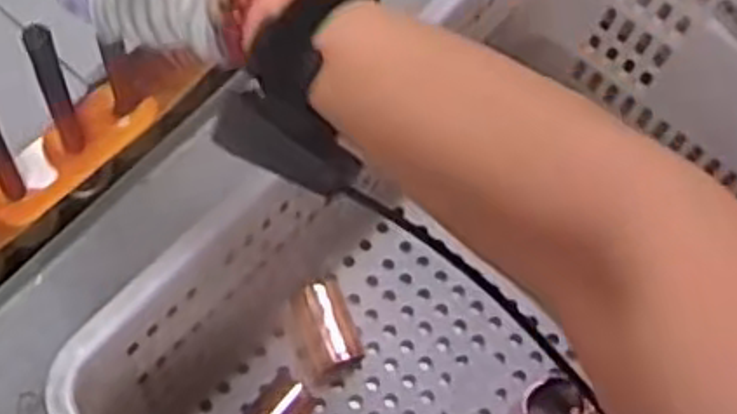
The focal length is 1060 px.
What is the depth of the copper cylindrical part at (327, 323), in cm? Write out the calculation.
Opposite edges: (306, 284), (337, 376)
Physical size ≈ 8.1 cm
Size in the image = √((337 − 306)² + (376 − 284)²) = 97 px
Depth = focal length × physical size / size in the image = 1060 × 8.1 / 97 = 88.5 cm
